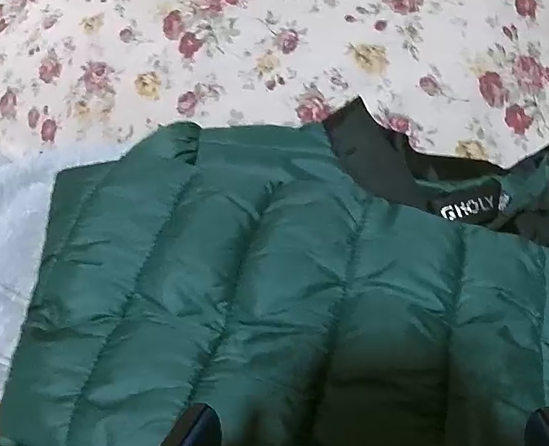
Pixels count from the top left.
[request] Point to the collar. (Use not visible if it's out of view.)
[reply] (451, 175)
[request] How far back from the lens is the green jacket @ (379, 320)? Give it in centimetres. A rough figure will do. Write numbers in words. (Use not visible if it's out of view.)
[reply] eighteen centimetres
